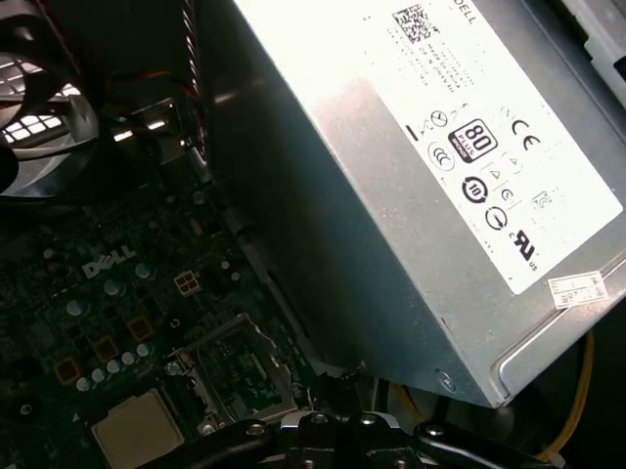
depth reading for the grey power-supply box at 411,195 (inches) = 3
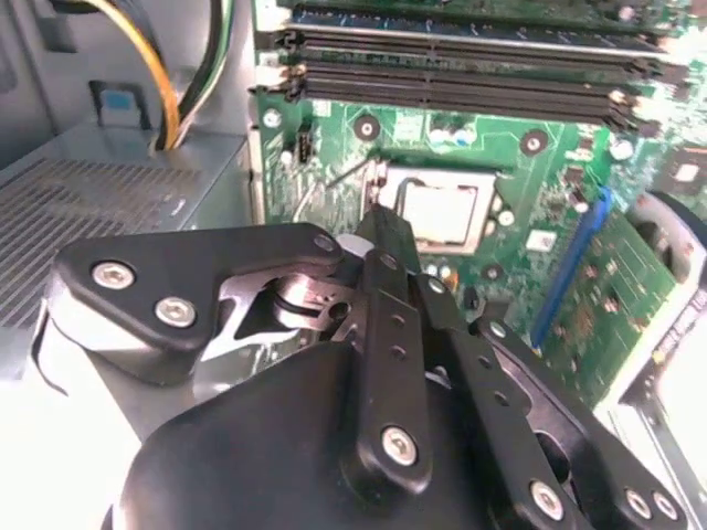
depth reading for pixel 474,223 (inches) = 9
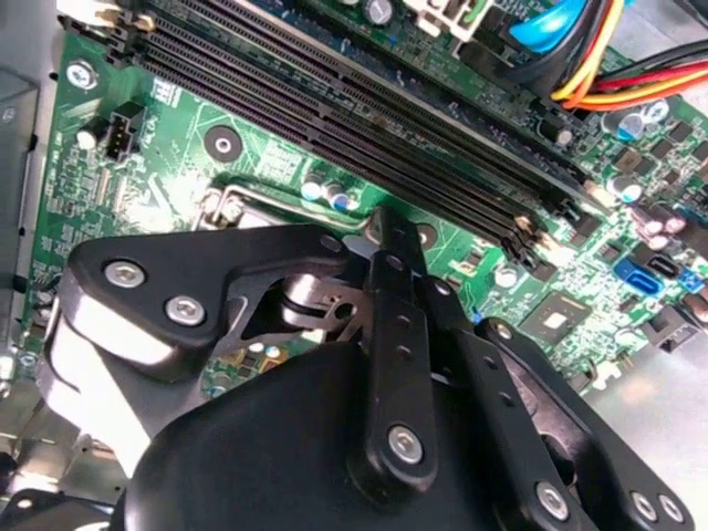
depth reading for pixel 115,147 (inches) = 5
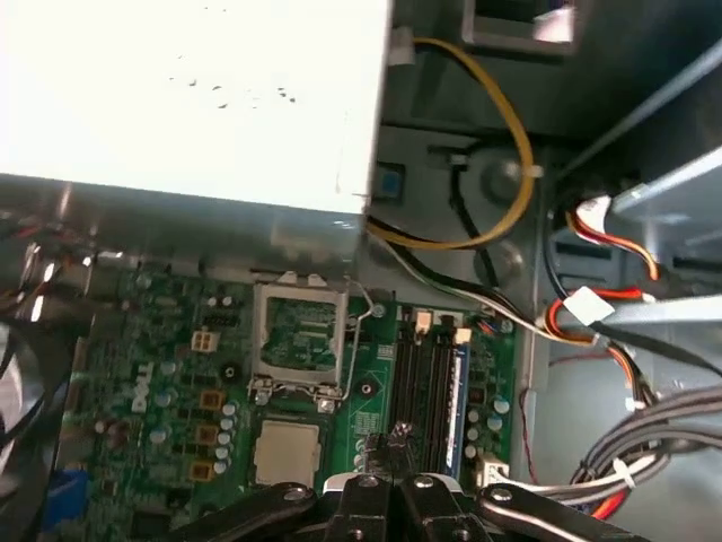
depth reading for the power-supply box at 191,103 (inches) = 5
